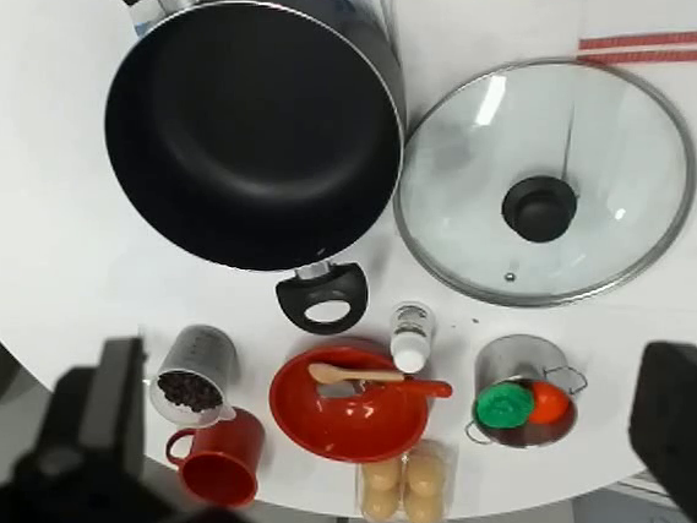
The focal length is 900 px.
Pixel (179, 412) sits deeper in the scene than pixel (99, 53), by 216mm.
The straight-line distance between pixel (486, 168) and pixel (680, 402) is 684mm.
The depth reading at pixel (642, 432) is 168mm.
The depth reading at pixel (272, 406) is 990mm.
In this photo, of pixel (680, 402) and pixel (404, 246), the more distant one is pixel (404, 246).
